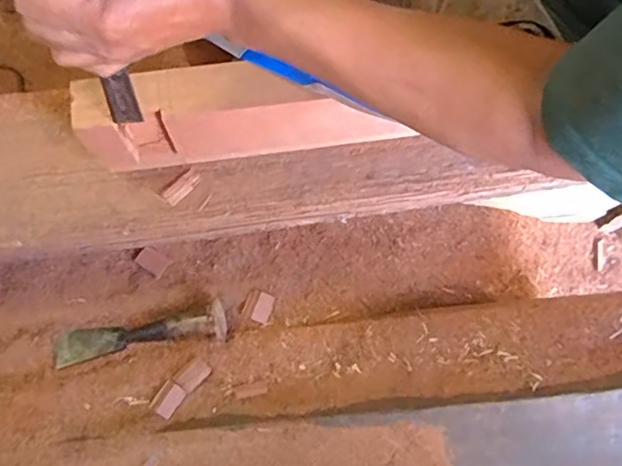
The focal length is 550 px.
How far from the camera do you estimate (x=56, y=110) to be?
67.8 centimetres

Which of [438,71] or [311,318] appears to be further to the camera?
[311,318]

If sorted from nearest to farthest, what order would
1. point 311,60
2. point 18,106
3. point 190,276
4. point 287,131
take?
point 311,60 → point 287,131 → point 18,106 → point 190,276

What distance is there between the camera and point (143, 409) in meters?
0.74

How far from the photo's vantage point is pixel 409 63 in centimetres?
33.5

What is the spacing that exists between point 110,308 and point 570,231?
0.91 m

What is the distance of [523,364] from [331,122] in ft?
1.40

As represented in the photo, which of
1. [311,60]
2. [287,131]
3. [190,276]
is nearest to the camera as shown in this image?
[311,60]

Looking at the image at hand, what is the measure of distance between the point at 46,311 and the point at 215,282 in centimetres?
24.4

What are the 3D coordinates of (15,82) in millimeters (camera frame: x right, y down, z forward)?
(-780, -398, 1462)

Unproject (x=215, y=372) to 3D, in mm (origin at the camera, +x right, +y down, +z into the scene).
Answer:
(-133, 193, 768)

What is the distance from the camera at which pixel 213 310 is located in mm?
788

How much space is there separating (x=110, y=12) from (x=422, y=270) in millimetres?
667

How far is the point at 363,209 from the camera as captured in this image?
666 millimetres

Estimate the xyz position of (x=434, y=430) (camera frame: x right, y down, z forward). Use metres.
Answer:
(0.163, 0.260, 0.729)

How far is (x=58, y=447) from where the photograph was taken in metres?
0.71

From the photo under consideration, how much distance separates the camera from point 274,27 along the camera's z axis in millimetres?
351

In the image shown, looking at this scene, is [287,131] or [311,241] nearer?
[287,131]

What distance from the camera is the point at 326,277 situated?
863 millimetres

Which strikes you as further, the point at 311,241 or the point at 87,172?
the point at 311,241

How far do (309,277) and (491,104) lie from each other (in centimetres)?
56.6

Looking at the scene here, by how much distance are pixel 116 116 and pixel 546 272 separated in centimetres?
85.8

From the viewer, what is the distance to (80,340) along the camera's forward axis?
2.590ft
